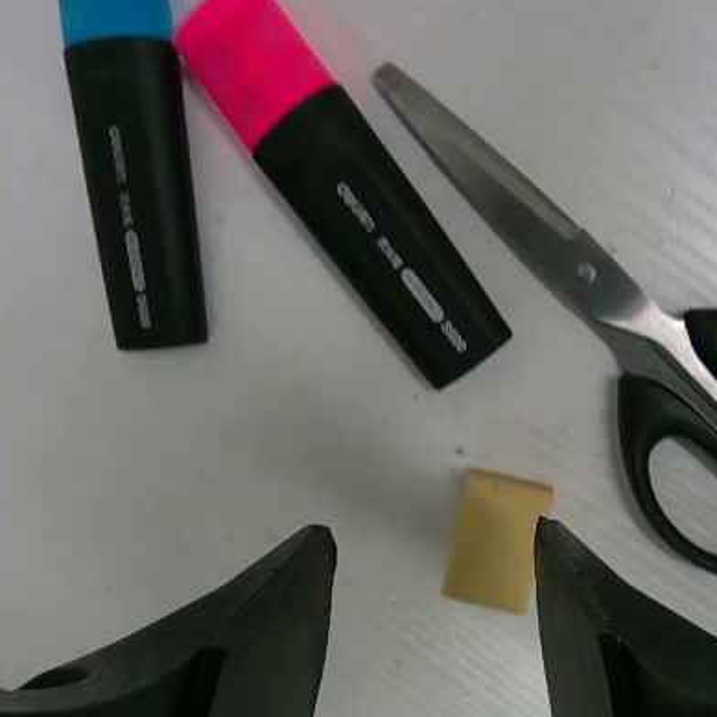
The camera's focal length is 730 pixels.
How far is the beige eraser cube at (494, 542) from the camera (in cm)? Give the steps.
Physical size ≈ 3.3 cm
Edge pixels: (480, 605), (510, 475)
Size in the image = √((510 - 480)² + (605 - 475)²) = 133 px
Distance from the camera = focal length × physical size / size in the image = 730 × 3.3 / 133 = 18.1 cm
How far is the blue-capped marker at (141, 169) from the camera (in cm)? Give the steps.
Physical size ≈ 2.5 cm
Edge pixels: (86, 175), (190, 164)
Size in the image = √((190 - 86)² + (175 - 164)²) = 105 px
Distance from the camera = focal length × physical size / size in the image = 730 × 2.5 / 105 = 17.4 cm
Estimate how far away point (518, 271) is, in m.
0.181
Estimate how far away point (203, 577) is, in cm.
19.9
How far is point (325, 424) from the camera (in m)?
0.191
